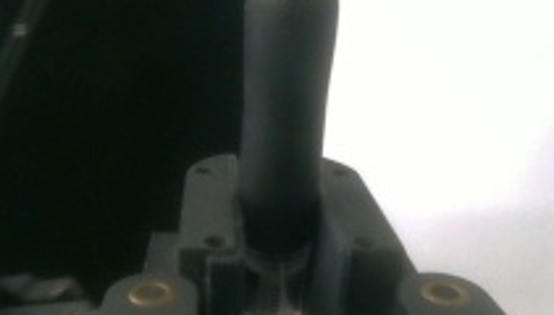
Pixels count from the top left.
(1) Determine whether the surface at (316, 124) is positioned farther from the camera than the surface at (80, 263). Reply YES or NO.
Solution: NO
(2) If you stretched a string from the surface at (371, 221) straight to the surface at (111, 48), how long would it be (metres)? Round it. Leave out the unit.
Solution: 1.26
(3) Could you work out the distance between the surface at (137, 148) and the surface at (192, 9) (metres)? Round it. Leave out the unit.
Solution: 0.35
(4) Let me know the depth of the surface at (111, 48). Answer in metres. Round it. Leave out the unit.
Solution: 1.25
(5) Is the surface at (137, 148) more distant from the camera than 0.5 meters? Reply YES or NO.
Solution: YES
